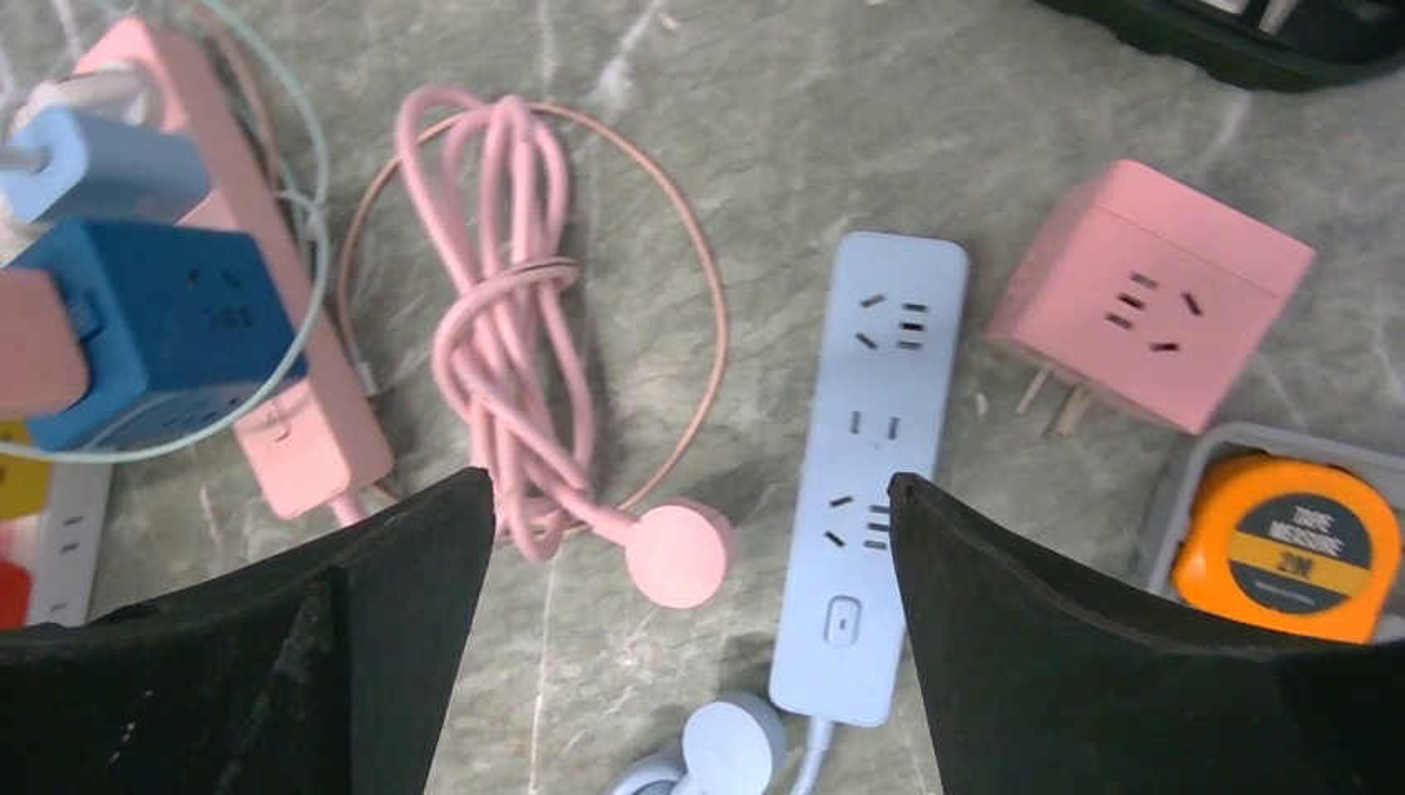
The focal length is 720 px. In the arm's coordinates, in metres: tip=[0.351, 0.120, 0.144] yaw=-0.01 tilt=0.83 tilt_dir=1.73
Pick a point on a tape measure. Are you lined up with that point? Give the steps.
Tape measure: at (1289, 554)
Spot straight below the gripper: (768, 421)
Error right in the picture ~ 0.172 m
Error up in the picture ~ -0.039 m
Picture right, in the arm's axes = (cos(yaw), sin(yaw)) = (cos(-0.01), sin(-0.01)) = (1.000, -0.010)
Picture up, in the arm's axes = (-sin(yaw), cos(yaw)) = (0.010, 1.000)
Move = error right * picture right + error up * picture up = 0.172 * (1.000, -0.010) + (-0.039) * (0.010, 1.000) = (0.172, -0.041) m
New position = tip + move = (0.351, 0.120) + (0.172, -0.041) = (0.523, 0.079) m
Length of the move = sqrt(0.172**2 + (-0.041)**2) = 0.177 m
Lined up (within 0.02 m)? 0.177 >= 0.02, so no
